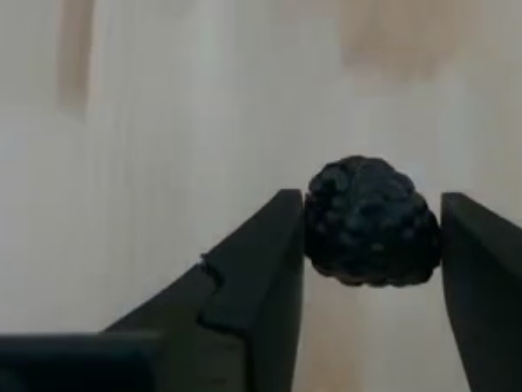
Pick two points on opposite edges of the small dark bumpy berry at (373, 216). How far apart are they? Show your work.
Real size ≈ 2.4 cm
Edge pixels: (373, 157), (373, 285)
Size in the image = 285 - 157 = 128 px
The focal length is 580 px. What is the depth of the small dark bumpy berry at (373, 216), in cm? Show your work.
Depth = focal length × real size / size in the image = 580 × 2.4 / 128 = 10.9 cm
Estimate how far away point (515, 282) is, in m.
0.071
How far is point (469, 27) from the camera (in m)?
0.247
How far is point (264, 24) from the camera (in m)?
0.237
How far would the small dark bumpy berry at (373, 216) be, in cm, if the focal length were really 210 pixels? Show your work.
Depth = focal length × real size / size in the image = 210 × 2.4 / 128 = 3.9 cm
